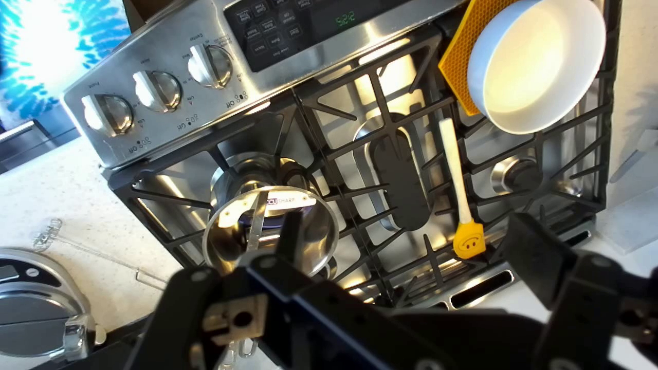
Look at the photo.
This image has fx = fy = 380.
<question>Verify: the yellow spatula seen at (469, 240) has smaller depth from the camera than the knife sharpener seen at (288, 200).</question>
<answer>No.</answer>
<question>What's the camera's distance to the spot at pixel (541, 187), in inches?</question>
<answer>28.1 in.</answer>
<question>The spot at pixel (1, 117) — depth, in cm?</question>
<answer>96.5 cm.</answer>
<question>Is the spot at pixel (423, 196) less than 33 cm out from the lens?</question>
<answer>No.</answer>
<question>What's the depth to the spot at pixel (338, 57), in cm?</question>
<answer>48.9 cm.</answer>
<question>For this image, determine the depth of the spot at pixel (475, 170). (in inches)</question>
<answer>24.9 in.</answer>
